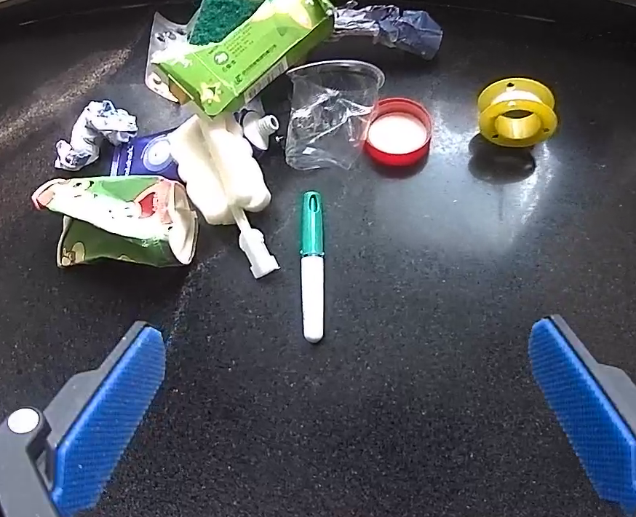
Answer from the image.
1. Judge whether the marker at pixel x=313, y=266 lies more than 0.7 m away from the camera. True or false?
False
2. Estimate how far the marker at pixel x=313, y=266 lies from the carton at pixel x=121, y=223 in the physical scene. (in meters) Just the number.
0.131
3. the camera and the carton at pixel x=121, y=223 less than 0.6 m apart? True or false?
True
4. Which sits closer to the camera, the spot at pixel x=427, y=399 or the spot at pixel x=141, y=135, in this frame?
spot at pixel x=427, y=399
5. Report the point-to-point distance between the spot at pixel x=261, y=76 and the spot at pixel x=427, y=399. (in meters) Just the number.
0.229
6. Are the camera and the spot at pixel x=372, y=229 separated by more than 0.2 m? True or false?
True
